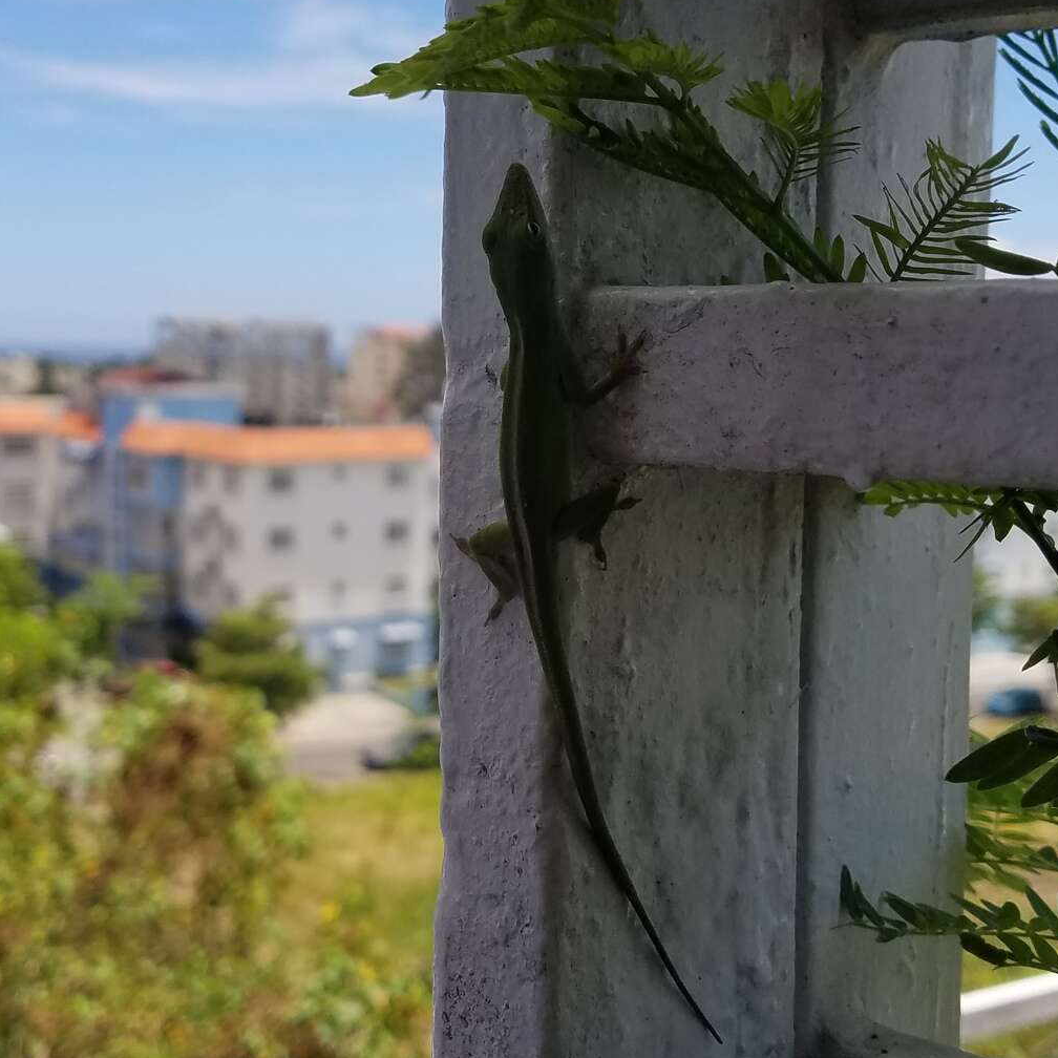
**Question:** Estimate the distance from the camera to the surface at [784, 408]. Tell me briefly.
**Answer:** Approximately 39.9 cm.

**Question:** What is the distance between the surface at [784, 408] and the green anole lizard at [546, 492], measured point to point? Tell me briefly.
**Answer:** Estimated: 5.3 cm.

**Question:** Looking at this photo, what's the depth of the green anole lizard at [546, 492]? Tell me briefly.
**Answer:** Roughly 43.0 cm.

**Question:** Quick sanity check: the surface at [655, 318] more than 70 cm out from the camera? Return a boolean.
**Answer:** false

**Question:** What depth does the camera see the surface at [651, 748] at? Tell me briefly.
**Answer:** 44.9 cm or so.

